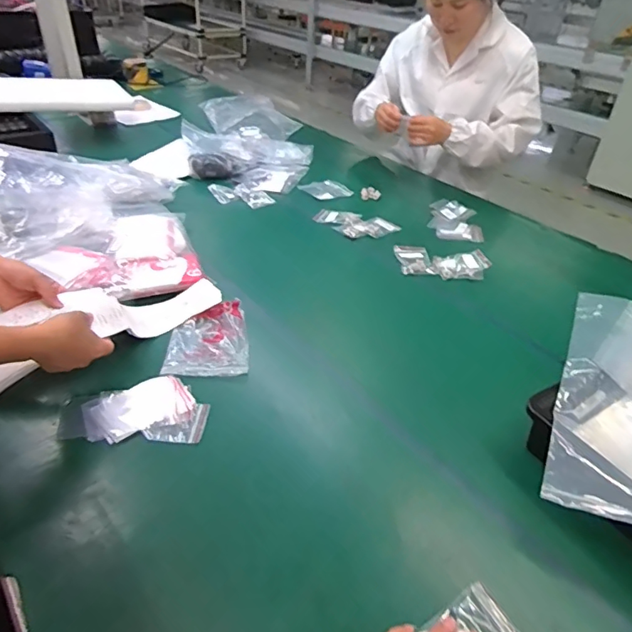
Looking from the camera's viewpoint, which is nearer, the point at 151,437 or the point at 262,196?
the point at 151,437

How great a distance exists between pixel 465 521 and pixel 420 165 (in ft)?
3.754

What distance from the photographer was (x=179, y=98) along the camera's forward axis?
258.2cm

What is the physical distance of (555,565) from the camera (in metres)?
0.568

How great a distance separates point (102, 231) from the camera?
1061mm

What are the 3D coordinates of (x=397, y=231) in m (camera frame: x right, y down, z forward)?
(0.190, -0.196, 1.160)

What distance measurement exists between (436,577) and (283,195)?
0.984m

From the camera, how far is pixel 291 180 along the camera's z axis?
1373 millimetres

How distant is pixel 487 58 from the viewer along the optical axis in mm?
1361

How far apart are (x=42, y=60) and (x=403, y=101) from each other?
1.522 m

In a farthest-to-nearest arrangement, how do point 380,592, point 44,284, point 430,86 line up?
1. point 430,86
2. point 44,284
3. point 380,592

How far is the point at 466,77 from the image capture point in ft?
4.603

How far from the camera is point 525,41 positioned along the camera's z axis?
4.282 feet

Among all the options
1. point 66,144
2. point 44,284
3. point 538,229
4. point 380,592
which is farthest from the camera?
point 66,144

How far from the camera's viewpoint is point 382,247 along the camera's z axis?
1098 millimetres

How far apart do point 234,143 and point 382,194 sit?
19.12 inches

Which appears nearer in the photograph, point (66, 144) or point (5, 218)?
point (5, 218)

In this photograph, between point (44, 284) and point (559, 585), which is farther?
point (44, 284)

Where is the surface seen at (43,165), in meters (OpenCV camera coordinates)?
(-0.562, -0.310, 1.031)

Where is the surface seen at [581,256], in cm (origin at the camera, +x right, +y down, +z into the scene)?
(60.5, -13.5, 113.8)

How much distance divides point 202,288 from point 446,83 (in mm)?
1017

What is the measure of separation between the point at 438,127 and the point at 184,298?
84.4 centimetres

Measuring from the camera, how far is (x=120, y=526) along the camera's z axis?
0.547 metres
